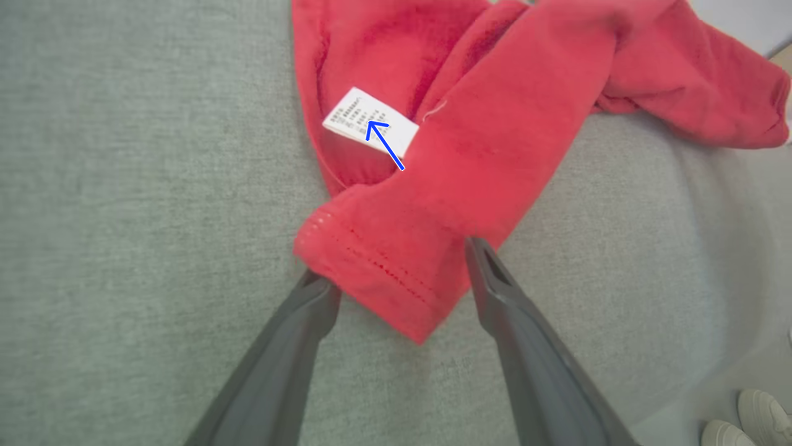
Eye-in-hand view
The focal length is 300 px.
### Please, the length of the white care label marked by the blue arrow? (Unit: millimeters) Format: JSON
{"estimate_mm": 34}

